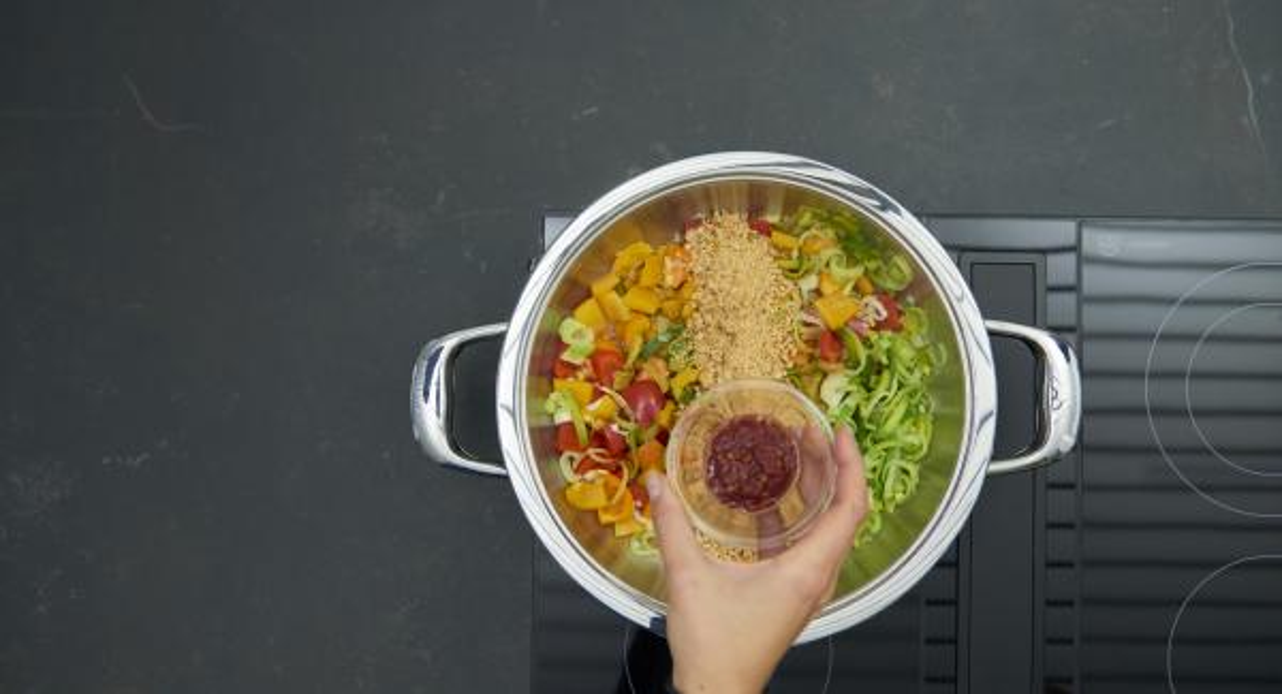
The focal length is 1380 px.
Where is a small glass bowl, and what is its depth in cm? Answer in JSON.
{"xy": [793, 496], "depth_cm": 83.6}
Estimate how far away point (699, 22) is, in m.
1.033
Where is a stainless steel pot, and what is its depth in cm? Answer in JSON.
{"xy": [654, 223], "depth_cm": 85.8}
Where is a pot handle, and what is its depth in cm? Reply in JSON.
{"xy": [1050, 398], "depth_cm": 80.8}
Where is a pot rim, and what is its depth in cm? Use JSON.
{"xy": [825, 186], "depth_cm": 80.8}
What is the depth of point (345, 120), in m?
1.040
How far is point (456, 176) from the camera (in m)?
1.036
